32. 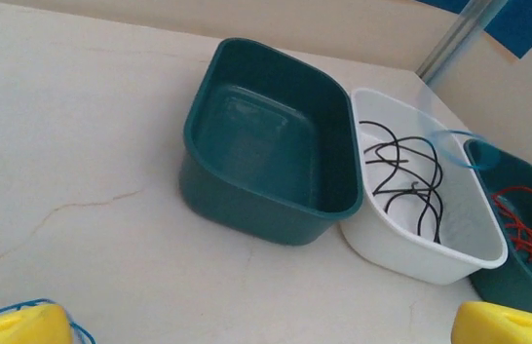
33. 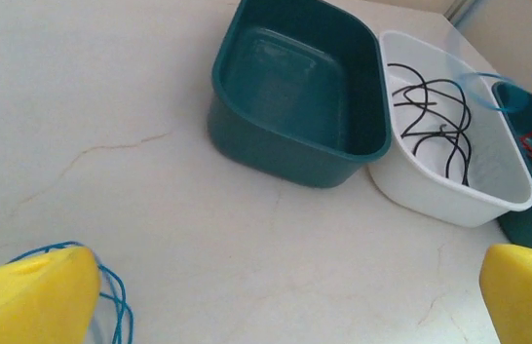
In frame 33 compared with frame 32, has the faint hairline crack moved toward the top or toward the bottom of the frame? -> toward the top
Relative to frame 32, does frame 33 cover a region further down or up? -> down
